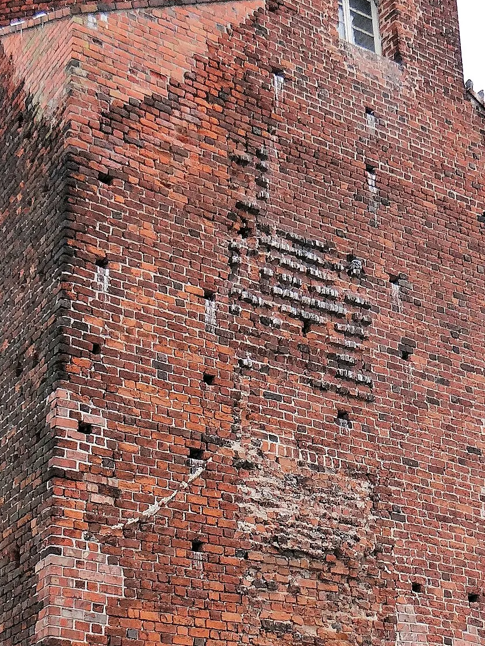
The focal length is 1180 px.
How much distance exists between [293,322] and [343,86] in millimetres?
2716

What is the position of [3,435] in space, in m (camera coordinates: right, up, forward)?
(-1.79, -0.84, 8.67)

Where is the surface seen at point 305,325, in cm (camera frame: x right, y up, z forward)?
(51, -3, 960)

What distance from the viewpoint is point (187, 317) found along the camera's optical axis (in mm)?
8809

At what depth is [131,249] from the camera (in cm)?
876

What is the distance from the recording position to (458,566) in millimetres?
9736

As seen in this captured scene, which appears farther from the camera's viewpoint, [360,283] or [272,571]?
[360,283]

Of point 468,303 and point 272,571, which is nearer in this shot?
point 272,571

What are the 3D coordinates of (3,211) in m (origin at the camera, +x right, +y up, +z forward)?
(-1.99, 0.93, 9.78)

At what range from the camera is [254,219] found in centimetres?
965

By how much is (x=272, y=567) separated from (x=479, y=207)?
16.2ft

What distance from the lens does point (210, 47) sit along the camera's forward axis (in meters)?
10.1

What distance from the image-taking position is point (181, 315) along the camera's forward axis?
878 cm

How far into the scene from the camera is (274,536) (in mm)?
8541

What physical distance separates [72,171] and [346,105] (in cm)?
328

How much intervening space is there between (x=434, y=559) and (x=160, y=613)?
9.22 feet

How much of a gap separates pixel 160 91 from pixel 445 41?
410 centimetres

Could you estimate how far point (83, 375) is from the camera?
8.10m

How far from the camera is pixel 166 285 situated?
28.9 ft

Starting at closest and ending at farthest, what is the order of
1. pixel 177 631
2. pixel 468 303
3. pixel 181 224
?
1. pixel 177 631
2. pixel 181 224
3. pixel 468 303

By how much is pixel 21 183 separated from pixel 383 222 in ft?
10.8

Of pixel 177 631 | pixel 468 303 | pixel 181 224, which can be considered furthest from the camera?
pixel 468 303

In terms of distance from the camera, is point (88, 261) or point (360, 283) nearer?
point (88, 261)
